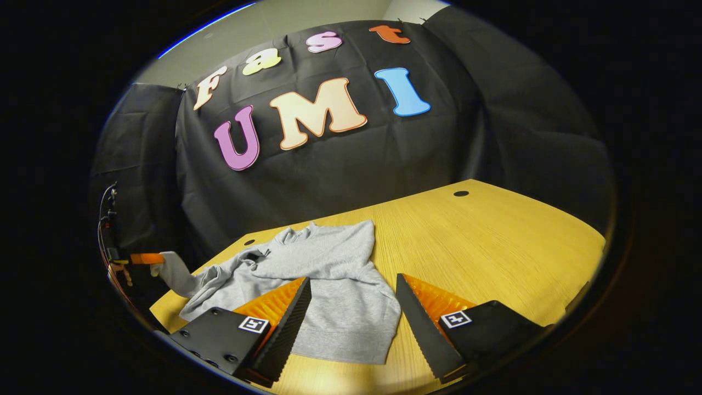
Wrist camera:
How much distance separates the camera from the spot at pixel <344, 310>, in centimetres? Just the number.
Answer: 21.2
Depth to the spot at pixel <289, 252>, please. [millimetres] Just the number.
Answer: 456
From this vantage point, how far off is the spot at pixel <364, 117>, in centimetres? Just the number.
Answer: 62.7
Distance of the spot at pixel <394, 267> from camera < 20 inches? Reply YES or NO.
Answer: YES.
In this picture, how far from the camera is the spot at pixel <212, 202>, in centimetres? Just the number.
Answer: 76.4
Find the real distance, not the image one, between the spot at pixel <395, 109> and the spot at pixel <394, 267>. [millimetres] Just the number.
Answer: 656
